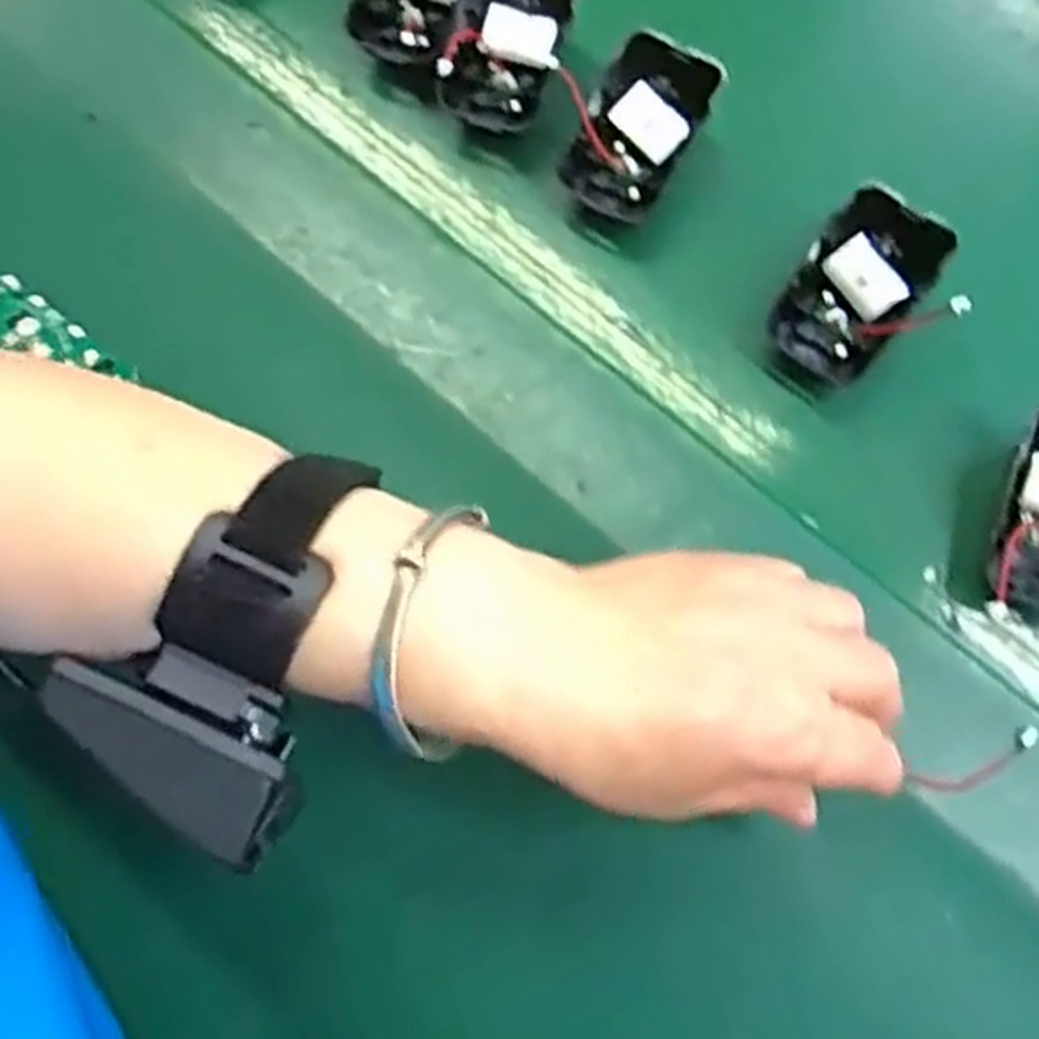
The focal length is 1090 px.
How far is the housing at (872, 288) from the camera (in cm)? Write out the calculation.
Edge pixels: (909, 206), (794, 381)
True span ≈ 7.8 cm
Span in the image = √((909 − 794)² + (381 − 206)²) = 209 px
Distance from the camera = focal length × true span ÷ span in the image = 1090 × 7.8 ÷ 209 = 40.7 cm
